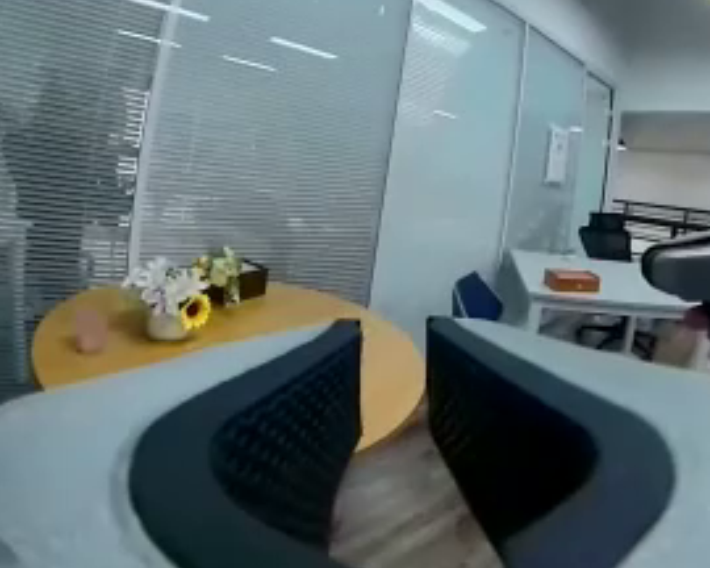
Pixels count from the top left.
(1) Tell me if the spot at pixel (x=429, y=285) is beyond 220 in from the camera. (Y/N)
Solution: N
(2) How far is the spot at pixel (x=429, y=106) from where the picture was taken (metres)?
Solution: about 1.963 m
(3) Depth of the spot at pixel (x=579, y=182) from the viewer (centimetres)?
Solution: about 331.6 cm
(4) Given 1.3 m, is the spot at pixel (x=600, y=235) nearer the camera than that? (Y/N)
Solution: N
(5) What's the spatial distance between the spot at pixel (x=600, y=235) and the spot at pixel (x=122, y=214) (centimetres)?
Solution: about 337.7 cm
